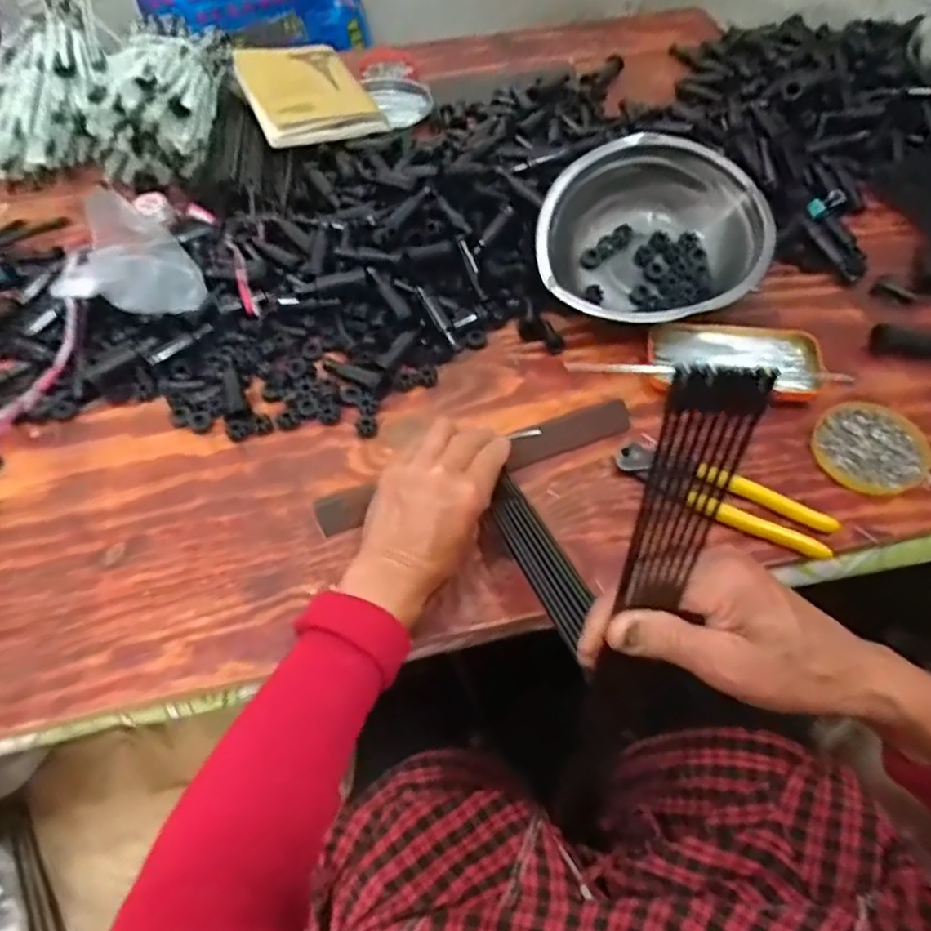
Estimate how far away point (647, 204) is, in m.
0.575
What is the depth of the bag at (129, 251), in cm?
59.5
